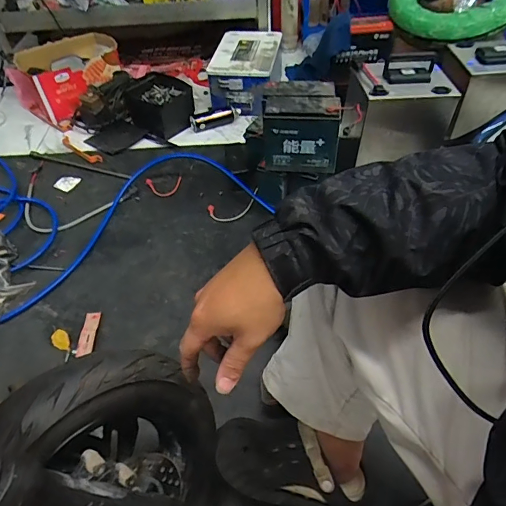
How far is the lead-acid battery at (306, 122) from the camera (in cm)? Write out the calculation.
Edge pixels: (301, 81), (301, 173)
Real span ≈ 23.9 cm
Span in pixels = 173 - 81 = 92 px
Focal length ≈ 420 px
Distance = focal length * real span / span in pixels = 420 * 23.9 / 92 = 109.1 cm
